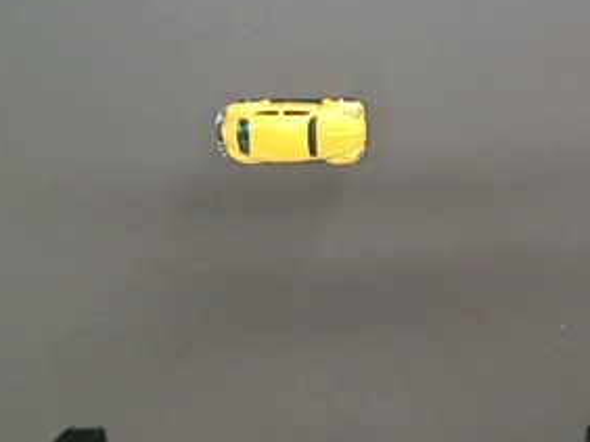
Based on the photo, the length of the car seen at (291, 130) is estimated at 10.8 cm.
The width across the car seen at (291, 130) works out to 4.4 cm.
